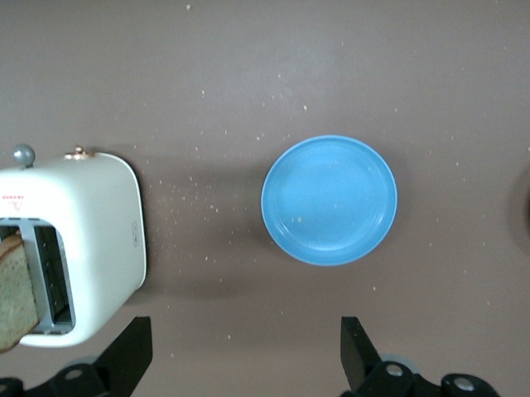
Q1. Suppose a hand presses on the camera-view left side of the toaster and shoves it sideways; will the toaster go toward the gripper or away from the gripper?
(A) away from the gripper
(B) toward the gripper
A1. (B) toward the gripper

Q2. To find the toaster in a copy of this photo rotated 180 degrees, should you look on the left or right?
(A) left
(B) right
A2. (B) right

